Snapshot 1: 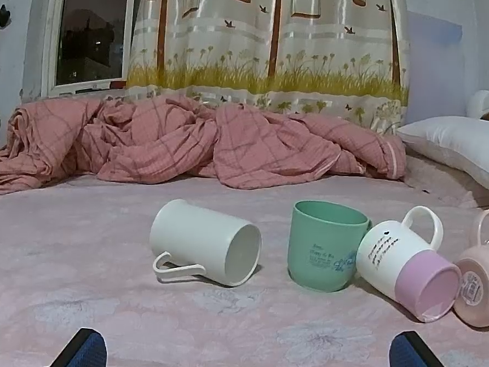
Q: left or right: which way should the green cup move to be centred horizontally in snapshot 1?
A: left
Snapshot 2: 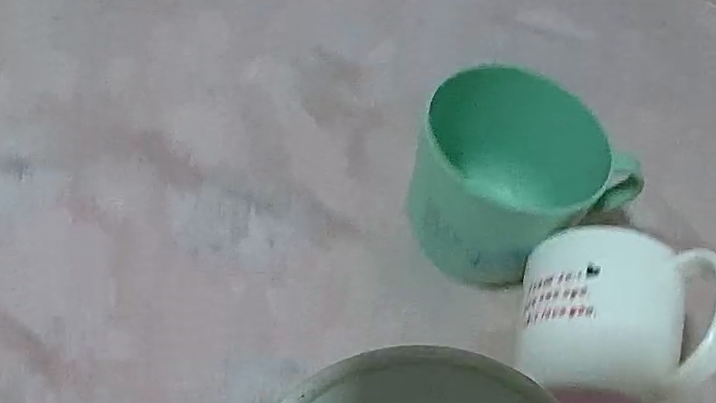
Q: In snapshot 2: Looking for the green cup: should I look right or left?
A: right
